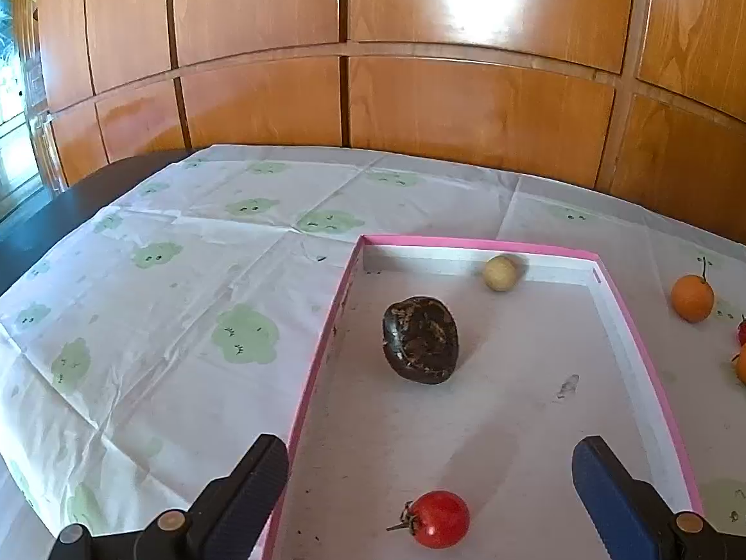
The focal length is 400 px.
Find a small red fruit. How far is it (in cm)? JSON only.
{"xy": [437, 519], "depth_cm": 14.4}
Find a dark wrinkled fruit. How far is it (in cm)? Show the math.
Position in the image: (419, 330)
Edge pixels: (420, 296), (420, 382)
Apparent span = 382 − 296 = 86 px
True span ≈ 4.7 cm
Depth = focal length × true span ÷ apparent span = 400 × 4.7 ÷ 86 = 21.9 cm
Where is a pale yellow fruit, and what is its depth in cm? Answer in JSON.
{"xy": [501, 272], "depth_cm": 27.3}
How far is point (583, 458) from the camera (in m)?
0.10
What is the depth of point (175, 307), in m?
0.27
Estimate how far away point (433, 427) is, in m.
0.20
